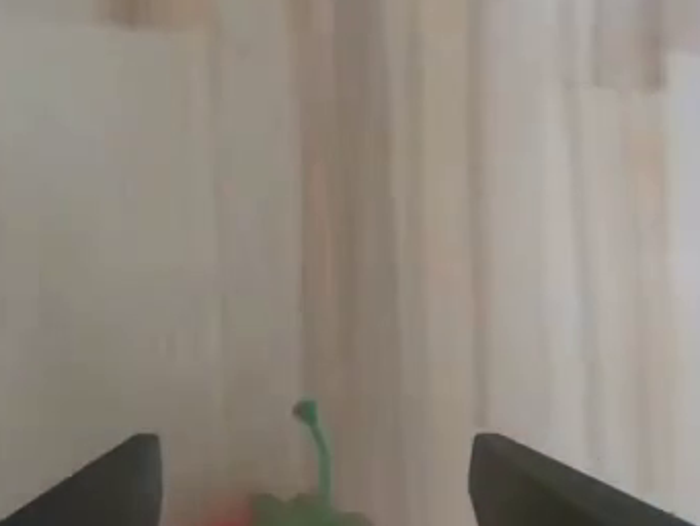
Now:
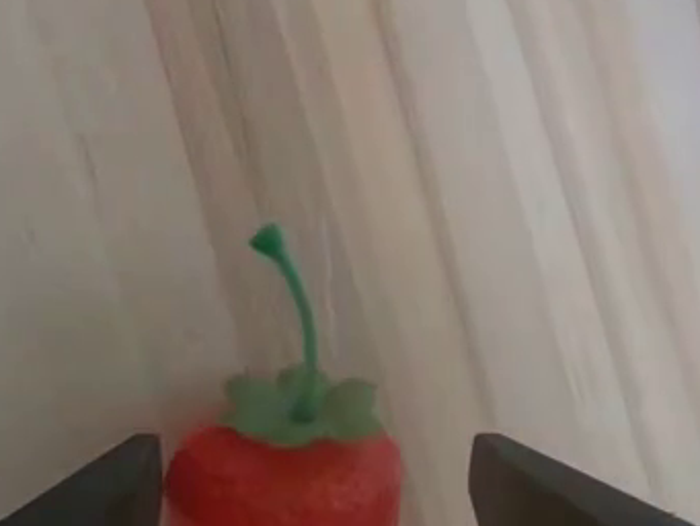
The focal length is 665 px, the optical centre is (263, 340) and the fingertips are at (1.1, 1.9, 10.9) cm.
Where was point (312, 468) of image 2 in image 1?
out of view
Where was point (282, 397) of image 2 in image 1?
[294, 520]
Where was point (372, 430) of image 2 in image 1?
out of view
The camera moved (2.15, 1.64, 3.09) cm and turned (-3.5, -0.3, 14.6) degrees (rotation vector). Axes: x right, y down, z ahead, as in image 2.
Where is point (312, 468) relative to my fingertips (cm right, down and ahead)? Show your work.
Same point in image 1: out of view, so can't triangulate
Depth by eye ≈ 11.4 cm
Right of the camera = (x − centre x) × depth / focal length = (312 − 263) × 11.4 / 665 = 0.8 cm
Down from the camera = (y − centre y) × depth / focal length = (468 − 340) × 11.4 / 665 = 2.2 cm
Offset = (right, down, depth) − fingertips = (0.8, 2.2, 11.4) − (1.1, 1.9, 10.9) = (-0.3, 0.3, 0.5) cm
If I closed now, would that point be between the fingertips? yes
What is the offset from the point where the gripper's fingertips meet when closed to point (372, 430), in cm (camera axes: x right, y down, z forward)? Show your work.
Same point in image 1: out of view, so can't triangulate
Depth by eye ≈ 12.6 cm
Right of the camera = (x − centre x) × depth / focal length = (372 − 263) × 12.6 / 665 = 2.1 cm
Down from the camera = (y − centre y) × depth / focal length = (430 − 340) × 12.6 / 665 = 1.7 cm
Offset = (right, down, depth) − fingertips = (2.1, 1.7, 12.6) − (1.1, 1.9, 10.9) = (1.0, -0.2, 1.7) cm
If I closed now, would that point be between the fingertips? no
